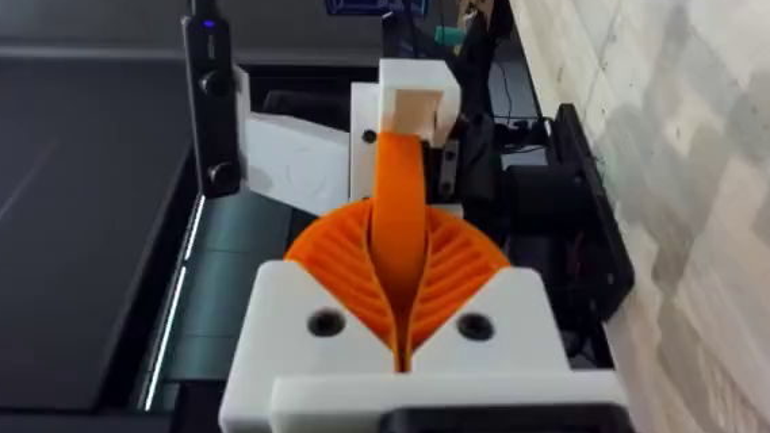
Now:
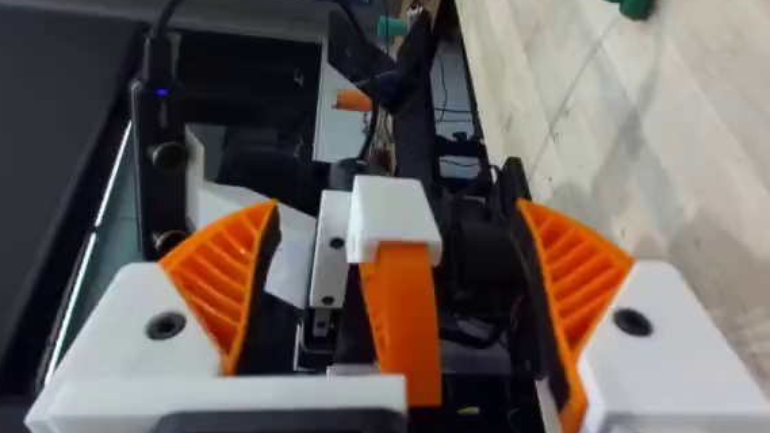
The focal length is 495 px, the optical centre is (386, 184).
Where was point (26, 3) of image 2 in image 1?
[122, 55]
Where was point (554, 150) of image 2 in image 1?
[604, 81]
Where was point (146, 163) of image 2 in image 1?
[199, 94]
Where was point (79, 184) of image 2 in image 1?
[168, 213]
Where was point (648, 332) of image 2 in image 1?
on the gripper
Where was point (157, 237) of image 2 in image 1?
[212, 170]
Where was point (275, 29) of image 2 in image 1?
[340, 55]
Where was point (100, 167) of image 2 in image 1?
[187, 196]
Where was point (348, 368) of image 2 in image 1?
hidden
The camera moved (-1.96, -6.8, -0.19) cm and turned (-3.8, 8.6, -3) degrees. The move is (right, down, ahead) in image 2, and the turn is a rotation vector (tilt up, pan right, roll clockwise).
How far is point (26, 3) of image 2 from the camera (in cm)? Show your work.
Same point in image 1: (122, 55)
Lens distortion: small
Corrected for the turn = (122, 55) rotated by (3.8, -8.6, 3) degrees = (19, -13)
Parallax in y = -13 - 3 = -16 px
Pixels from centre = -13 - 184 = -197 px
Depth = (focal length · move down - pixels from centre · move ahead) / parallax = (495 · (-6.8) - (-197) · (-0.19)) / (-16) = (-3366 - 37.43) / (-16) = -3403.43 / (-16) = 212.7 cm
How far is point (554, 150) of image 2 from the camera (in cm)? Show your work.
Same point in image 1: (604, 81)
Lens distortion: small
Corrected for the turn = (604, 81) rotated by (3.8, -8.6, 3) degrees = (528, 62)
Parallax in y = 62 - 150 = -88 px
Pixels from centre = 62 - 184 = -122 px
Depth = (focal length · move down - pixels from centre · move ahead) / parallax = (495 · (-6.8) - (-122) · (-0.19)) / (-88) = (-3366 - 23.18) / (-88) = -3389.18 / (-88) = 38.5 cm
